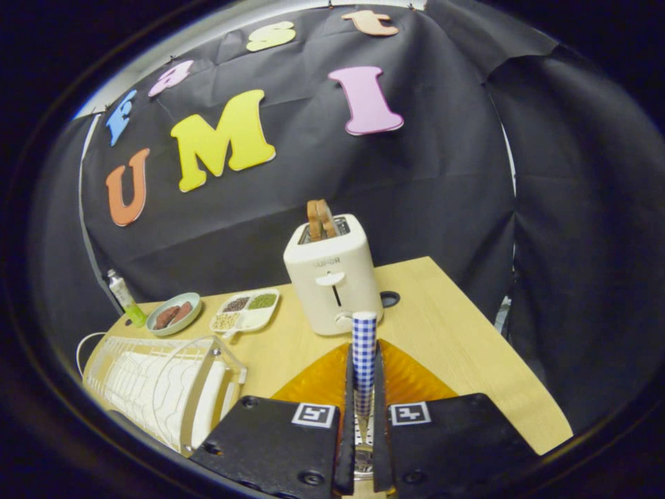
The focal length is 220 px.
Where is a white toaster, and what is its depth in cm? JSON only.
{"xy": [329, 265], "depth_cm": 28.9}
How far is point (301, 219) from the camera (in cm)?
58.5
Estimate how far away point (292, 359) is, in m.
0.31
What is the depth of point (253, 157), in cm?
50.8
